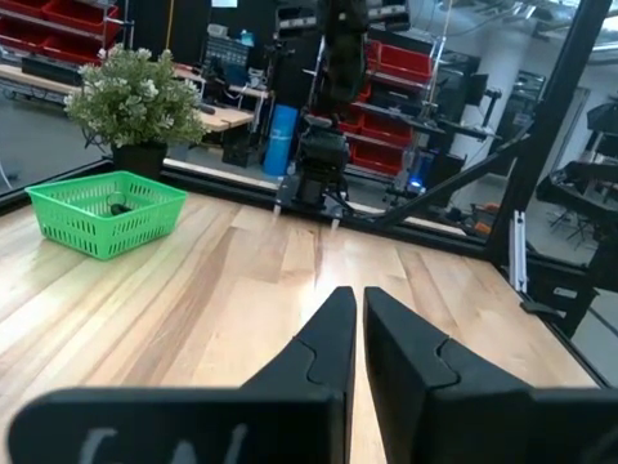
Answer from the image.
Range to the surface at column 411, row 81? Answer: approximately 462.0cm
I want to know how far the surface at column 72, row 264 is from the camera. Answer: approximately 44.7cm
Could you estimate how far the surface at column 431, row 154 is from the camera? Answer: approximately 429.5cm
